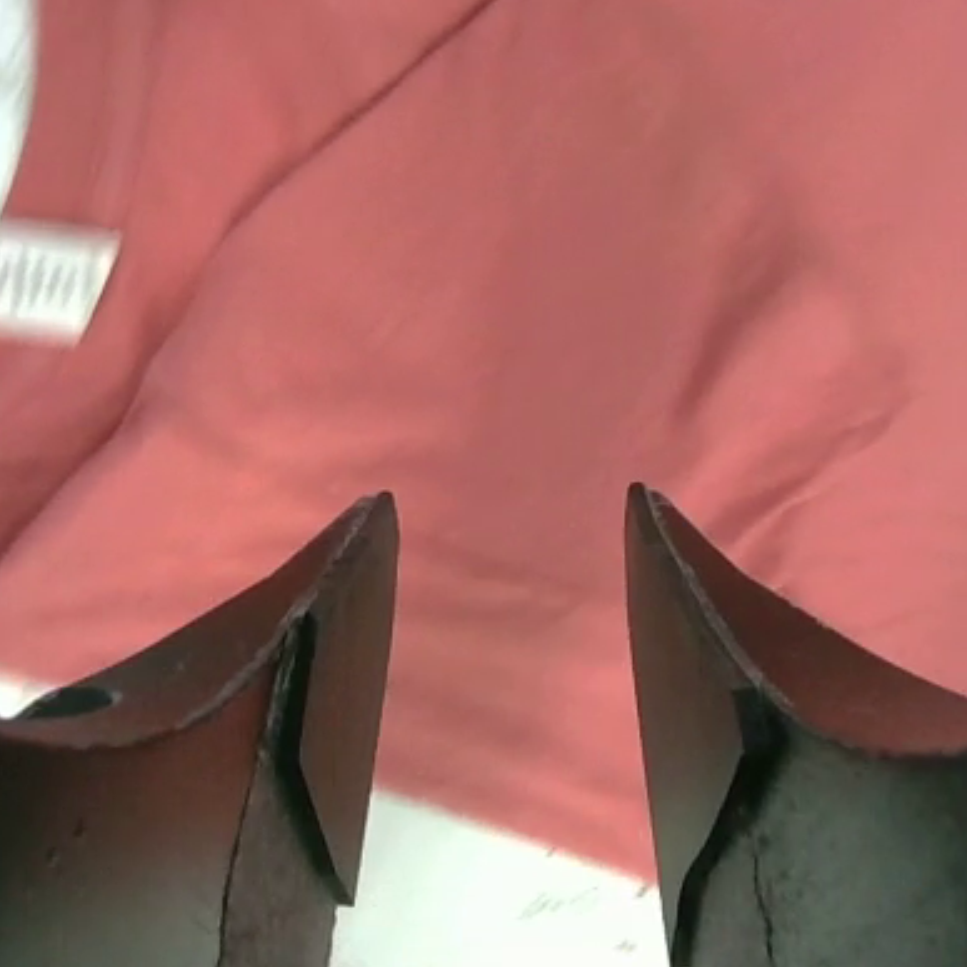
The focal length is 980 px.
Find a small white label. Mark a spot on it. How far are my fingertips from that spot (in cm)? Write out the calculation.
Where the fingertips would meet: pixel (504, 513), depth ≈ 14.9 cm
Small white label: pixel (38, 273), depth ≈ 26.1 cm
Forward = object depth − fingertip depth = 26.1 − 14.9 = 11.2 cm
Right of the fingertips ≈ -12.6 cm
Down from the fingertips ≈ -5.0 cm
Total distance = √(forward² + right² + down²) = √(11.2² + (-12.6)² + (-5.0)²) = 17.6 cm
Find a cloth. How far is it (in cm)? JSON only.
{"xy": [760, 151], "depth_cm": 30.4}
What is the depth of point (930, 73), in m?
0.311
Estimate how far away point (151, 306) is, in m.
0.270
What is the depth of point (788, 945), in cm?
6.9
